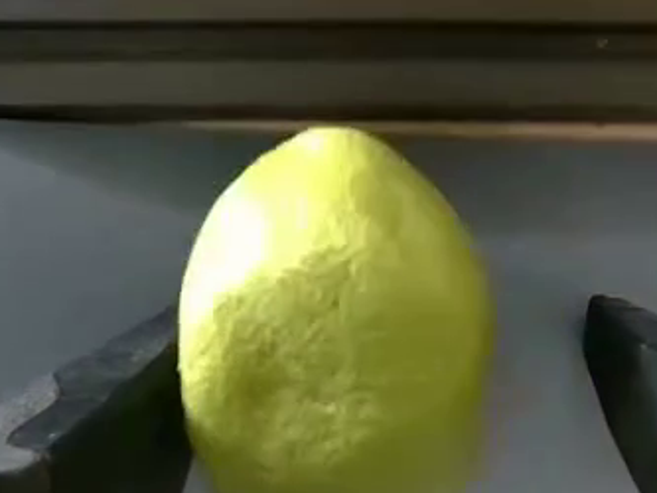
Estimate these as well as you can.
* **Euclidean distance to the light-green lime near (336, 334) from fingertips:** 0.04 meters
